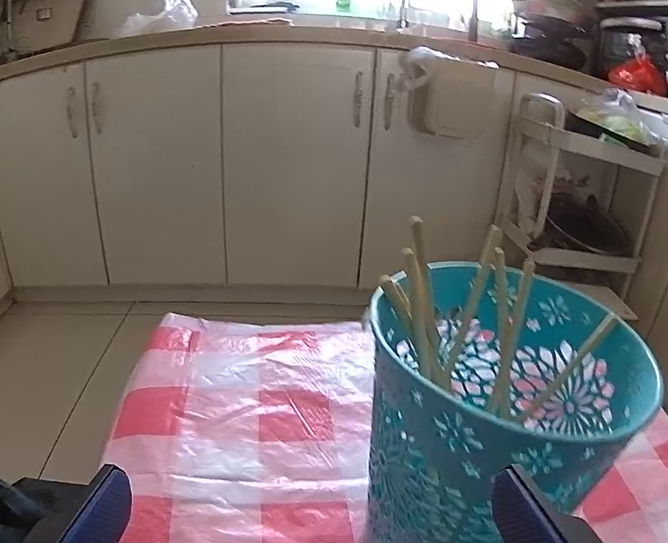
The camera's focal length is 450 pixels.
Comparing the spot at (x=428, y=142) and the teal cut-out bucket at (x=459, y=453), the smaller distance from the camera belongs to the teal cut-out bucket at (x=459, y=453).
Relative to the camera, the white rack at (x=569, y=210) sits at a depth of 109.9 cm.
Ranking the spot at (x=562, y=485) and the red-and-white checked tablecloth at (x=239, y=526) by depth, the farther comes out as the red-and-white checked tablecloth at (x=239, y=526).
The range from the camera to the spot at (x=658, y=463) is 29.6 cm.
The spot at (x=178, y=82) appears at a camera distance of 103.2 cm.
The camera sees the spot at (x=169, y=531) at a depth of 22.9 cm.
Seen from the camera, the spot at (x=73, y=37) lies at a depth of 127.5 cm.
